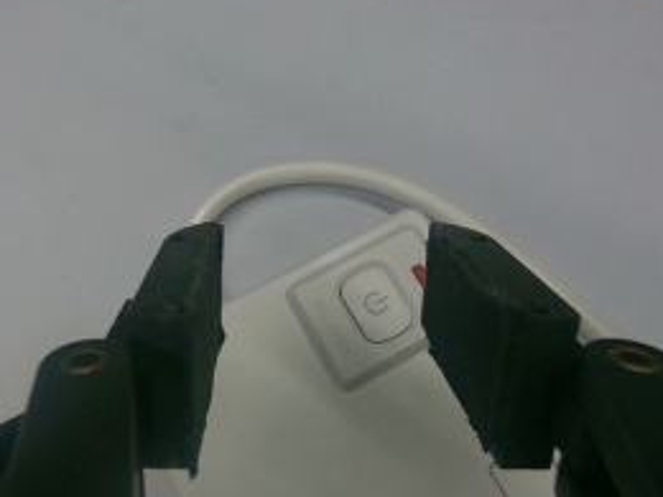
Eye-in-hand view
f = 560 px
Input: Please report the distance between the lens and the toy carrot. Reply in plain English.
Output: I'd need a view that shows the toy carrot, and this one doesn't.
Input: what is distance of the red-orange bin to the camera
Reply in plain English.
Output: No red-orange bin in view, so I can't say.
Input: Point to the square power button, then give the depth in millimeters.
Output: (373, 304), 134 millimetres
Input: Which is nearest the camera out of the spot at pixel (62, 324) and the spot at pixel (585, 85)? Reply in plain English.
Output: For the spot at pixel (62, 324) versus the spot at pixel (585, 85), closer to the camera is the spot at pixel (62, 324).
